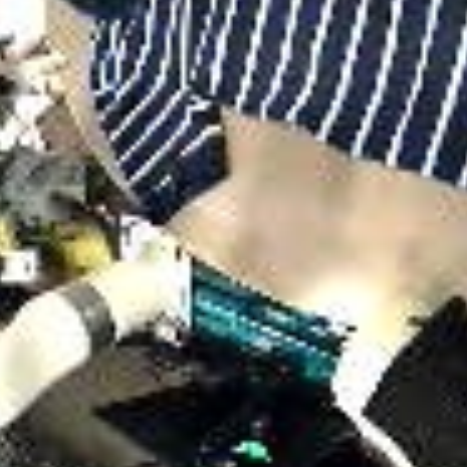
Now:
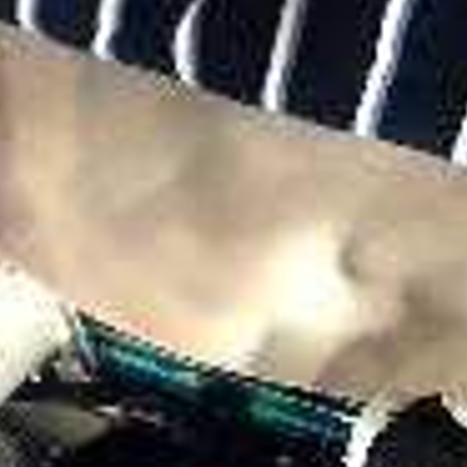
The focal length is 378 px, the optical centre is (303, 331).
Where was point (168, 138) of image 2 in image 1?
[318, 186]
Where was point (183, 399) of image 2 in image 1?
[252, 357]
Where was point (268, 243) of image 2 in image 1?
[357, 243]
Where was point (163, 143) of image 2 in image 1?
[314, 188]
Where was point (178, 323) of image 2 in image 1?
[291, 284]
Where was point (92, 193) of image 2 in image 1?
[261, 204]
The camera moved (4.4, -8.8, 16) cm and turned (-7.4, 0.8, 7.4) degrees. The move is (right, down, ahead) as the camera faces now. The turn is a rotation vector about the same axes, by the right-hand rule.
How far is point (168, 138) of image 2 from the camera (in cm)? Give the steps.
Same point in image 1: (318, 186)
Lens distortion: too large to triangulate
Depth by eye: about 13.9 cm
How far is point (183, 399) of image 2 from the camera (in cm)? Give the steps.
Same point in image 1: (252, 357)
Lens distortion: small
Without the rotation = (252, 357) rotated by (7.4, -0.8, -7.4) degrees = (247, 315)
Parallax in y = 315 - 399 = -84 px
Pixels from centre = 315 - 331 = -16 px
Depth = (focal length * move down - pixels from centre * move ahead) / parallax = (378 * (-8.8) - (-16) * 16) / (-84) = (-3326.4 - (-256)) / (-84) = -3070.4 / (-84) = 36.6 cm
